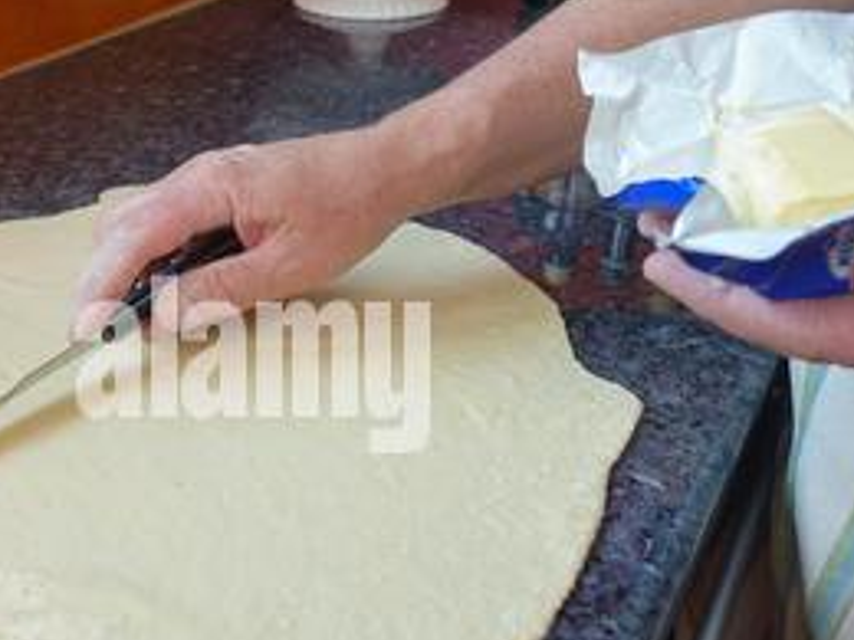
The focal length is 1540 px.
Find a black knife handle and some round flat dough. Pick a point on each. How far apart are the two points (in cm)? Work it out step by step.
Black knife handle: at (175, 267), depth ≈ 74.6 cm
Round flat dough: at (67, 553), depth ≈ 63.5 cm
Difference in the image plane ≈ 13.3 cm
Depth difference = 74.6 - 63.5 = 11.1 cm
Distance = sqrt(difference in the image plane^2 + depth difference^2) = sqrt(13.3^2 + 11.1^2) = 17.3 cm
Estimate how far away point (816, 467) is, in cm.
71.4
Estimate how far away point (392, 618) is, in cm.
60.8
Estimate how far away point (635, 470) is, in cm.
69.1
